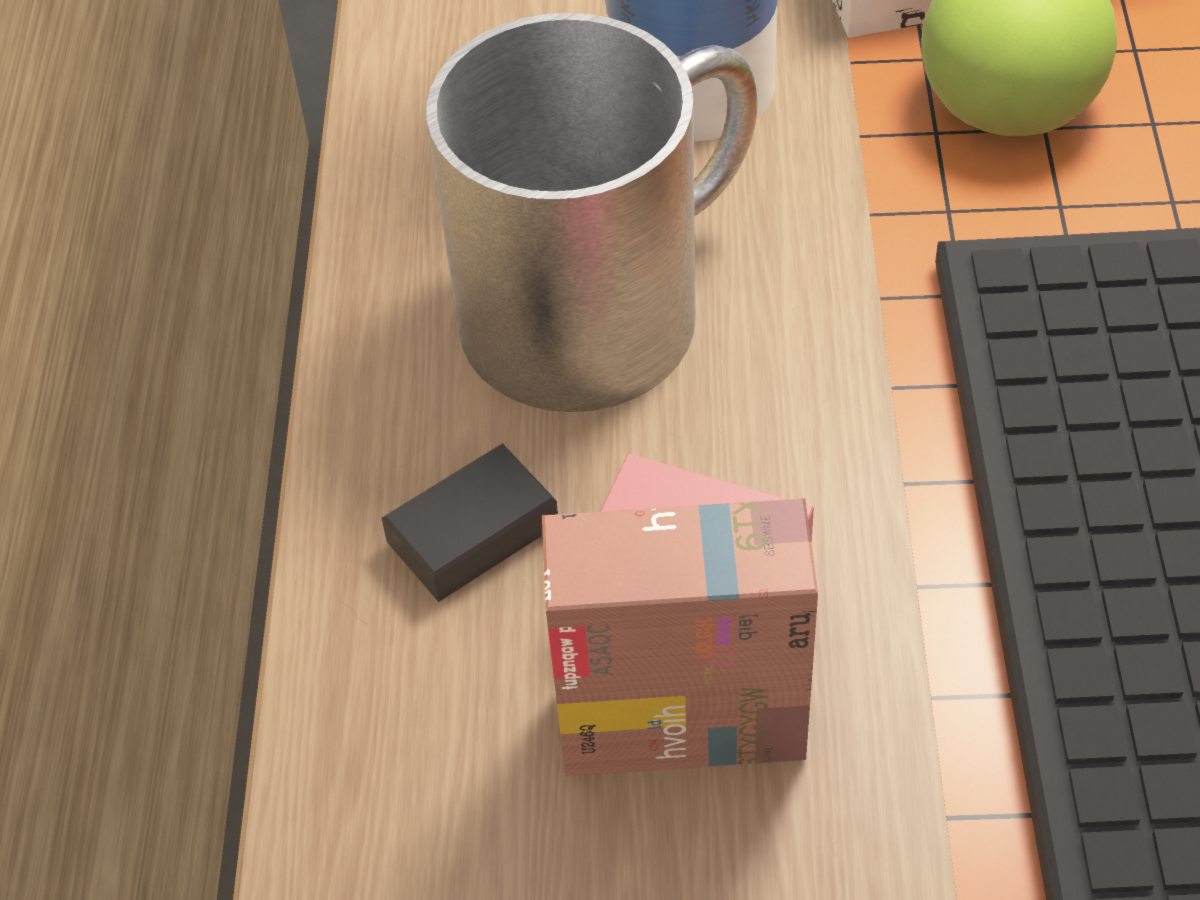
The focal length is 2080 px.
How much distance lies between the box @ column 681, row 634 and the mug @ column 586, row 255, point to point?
13.2 centimeters.
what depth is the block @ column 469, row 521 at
62.4 centimeters.
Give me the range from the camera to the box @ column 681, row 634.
53.0 centimeters.
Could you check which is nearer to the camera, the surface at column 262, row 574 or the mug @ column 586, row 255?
The mug @ column 586, row 255.
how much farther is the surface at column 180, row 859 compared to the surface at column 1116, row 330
81.4 centimeters.
